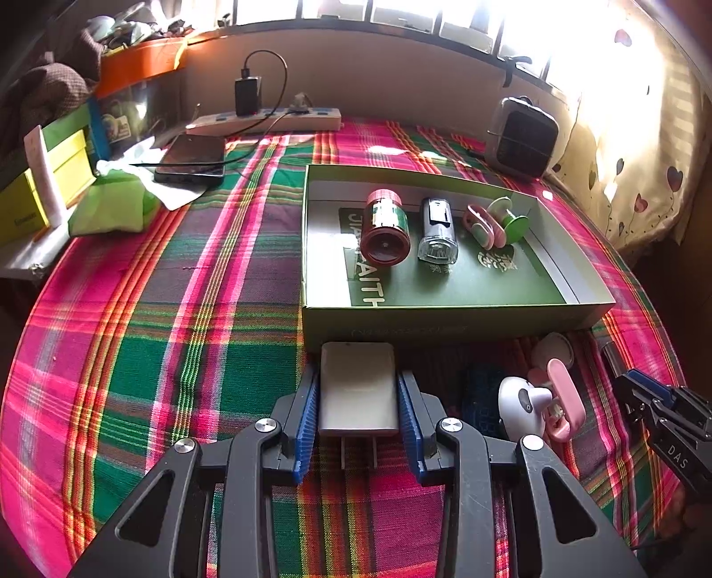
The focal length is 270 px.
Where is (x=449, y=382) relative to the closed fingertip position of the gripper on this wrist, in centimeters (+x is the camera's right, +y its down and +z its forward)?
(5.0, 0.7, 0.4)

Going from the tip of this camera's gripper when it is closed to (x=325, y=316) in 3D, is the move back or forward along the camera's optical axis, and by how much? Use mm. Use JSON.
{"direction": "back", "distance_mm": 19}

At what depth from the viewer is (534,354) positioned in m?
0.145

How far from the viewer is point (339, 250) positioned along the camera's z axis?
0.600 feet

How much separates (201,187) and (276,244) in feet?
0.403

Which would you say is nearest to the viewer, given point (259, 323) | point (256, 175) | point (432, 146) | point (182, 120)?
point (259, 323)

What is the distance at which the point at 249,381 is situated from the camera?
4.82 inches

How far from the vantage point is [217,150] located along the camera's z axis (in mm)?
266

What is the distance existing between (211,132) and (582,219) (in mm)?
630

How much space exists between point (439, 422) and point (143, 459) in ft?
0.438

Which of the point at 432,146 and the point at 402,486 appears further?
the point at 432,146

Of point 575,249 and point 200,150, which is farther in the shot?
point 200,150

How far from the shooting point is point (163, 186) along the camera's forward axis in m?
0.186

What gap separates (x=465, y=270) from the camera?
18.8 cm

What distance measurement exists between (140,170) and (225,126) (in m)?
0.229

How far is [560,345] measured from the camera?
0.136m

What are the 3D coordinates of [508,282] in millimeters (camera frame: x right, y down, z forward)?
(119, -15, 189)

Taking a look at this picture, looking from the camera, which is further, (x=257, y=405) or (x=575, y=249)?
(x=575, y=249)

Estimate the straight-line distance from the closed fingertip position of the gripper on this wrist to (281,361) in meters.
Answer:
0.037

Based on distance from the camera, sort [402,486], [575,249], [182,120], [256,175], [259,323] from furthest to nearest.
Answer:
1. [182,120]
2. [256,175]
3. [575,249]
4. [259,323]
5. [402,486]

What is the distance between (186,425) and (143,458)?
1.26 inches

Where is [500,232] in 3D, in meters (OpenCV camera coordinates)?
(0.125, -0.060, 0.207)

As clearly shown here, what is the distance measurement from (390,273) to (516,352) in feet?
0.320

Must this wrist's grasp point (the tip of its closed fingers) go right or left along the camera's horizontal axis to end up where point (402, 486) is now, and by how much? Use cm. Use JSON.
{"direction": "right", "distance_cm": 2.1}

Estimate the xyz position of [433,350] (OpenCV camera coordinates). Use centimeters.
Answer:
(4.3, 2.6, 14.5)

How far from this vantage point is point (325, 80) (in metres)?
0.413

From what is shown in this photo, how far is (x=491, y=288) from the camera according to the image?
0.594ft
